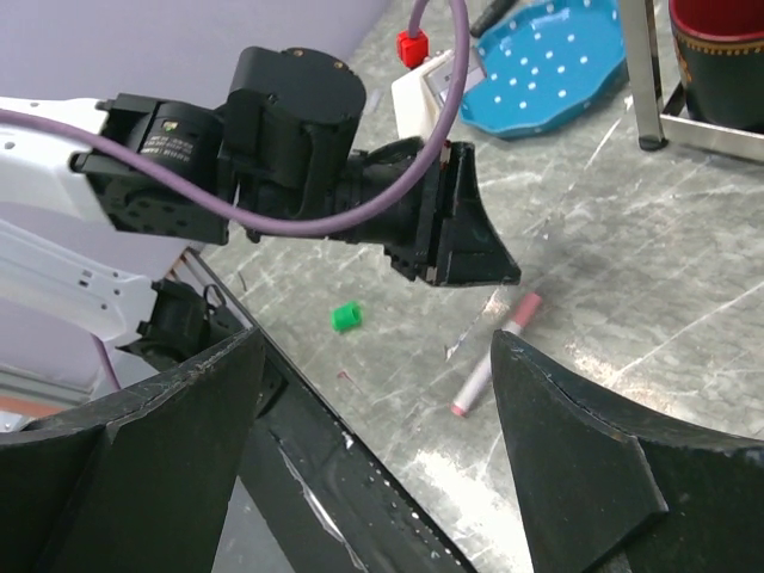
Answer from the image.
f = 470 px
Measured sideways from the fingers, the position of the green cap is 4.4 cm to the left.
The picture puts the green cap at a depth of 50.7 cm.
